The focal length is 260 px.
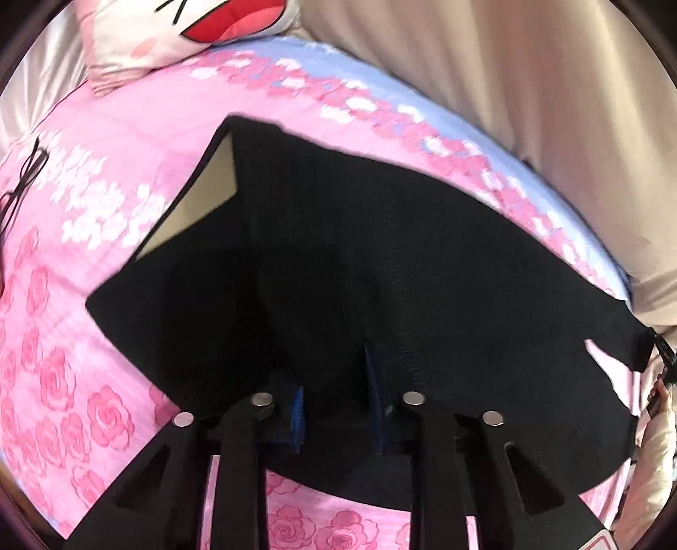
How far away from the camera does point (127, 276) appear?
109 millimetres

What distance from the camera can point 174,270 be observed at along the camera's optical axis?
0.394 ft

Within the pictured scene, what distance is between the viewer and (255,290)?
12.8 cm

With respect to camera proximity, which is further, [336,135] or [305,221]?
[336,135]

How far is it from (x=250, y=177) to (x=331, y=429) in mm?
146

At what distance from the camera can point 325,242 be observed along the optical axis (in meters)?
0.144

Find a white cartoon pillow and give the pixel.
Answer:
(177, 33)

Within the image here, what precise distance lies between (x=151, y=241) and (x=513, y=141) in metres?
0.487

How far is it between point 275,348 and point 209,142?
0.168m

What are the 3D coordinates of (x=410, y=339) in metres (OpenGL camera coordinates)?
(0.039, -0.031, -0.140)

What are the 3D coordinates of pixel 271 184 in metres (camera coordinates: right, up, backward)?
(-0.041, 0.060, -0.146)

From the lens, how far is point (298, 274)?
134 mm

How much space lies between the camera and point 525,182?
32.4 centimetres

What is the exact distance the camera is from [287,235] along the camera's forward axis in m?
0.141

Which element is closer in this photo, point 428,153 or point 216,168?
point 216,168

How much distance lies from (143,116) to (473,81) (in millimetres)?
422

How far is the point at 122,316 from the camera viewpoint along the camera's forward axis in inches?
3.98

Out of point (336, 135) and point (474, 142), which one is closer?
point (336, 135)
